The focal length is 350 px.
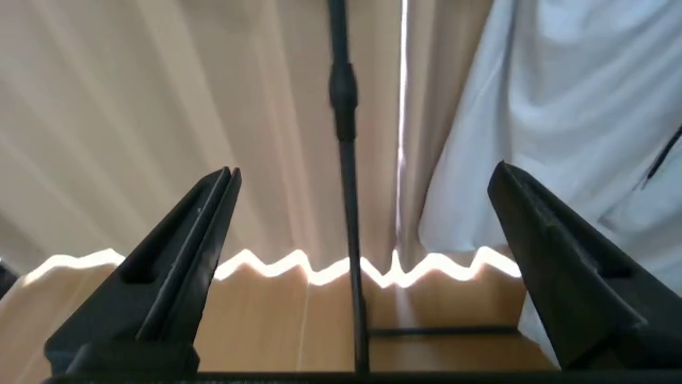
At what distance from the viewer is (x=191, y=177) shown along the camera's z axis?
2.690 feet

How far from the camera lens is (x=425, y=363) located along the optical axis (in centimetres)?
85.1

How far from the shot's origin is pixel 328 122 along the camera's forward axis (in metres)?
0.69
